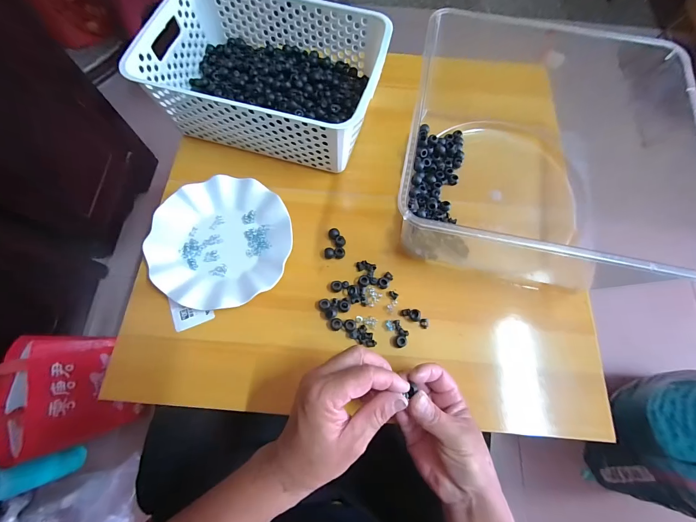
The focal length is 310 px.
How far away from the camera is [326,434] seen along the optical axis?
9.63 inches

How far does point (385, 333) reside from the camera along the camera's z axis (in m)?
0.38

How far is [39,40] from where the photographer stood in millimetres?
638

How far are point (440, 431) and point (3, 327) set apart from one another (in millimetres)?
902

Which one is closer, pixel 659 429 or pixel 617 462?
pixel 659 429

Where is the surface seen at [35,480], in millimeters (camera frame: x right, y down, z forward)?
(-645, 453, 632)

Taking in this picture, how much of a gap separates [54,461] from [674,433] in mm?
1254

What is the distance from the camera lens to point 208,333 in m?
0.39

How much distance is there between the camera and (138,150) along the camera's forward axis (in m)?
0.93

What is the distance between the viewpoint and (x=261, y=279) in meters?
0.39

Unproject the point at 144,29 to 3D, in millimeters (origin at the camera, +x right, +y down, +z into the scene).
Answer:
(-261, -298, 394)

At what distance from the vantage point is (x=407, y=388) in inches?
10.89

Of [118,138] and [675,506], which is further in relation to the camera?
[118,138]

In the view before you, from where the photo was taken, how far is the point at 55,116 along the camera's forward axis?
69.6 centimetres

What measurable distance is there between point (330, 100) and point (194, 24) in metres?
0.24

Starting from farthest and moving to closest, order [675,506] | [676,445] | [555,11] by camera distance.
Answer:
[555,11] → [675,506] → [676,445]

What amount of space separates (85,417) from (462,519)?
805 millimetres

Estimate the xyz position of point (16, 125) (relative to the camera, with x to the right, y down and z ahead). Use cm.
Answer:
(-67.5, -27.5, 62.4)

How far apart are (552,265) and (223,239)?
44.2 cm

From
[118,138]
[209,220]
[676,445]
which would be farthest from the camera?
[118,138]

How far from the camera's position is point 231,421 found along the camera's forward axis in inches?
14.36

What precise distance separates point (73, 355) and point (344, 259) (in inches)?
26.12

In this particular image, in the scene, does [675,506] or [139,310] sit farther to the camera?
[675,506]
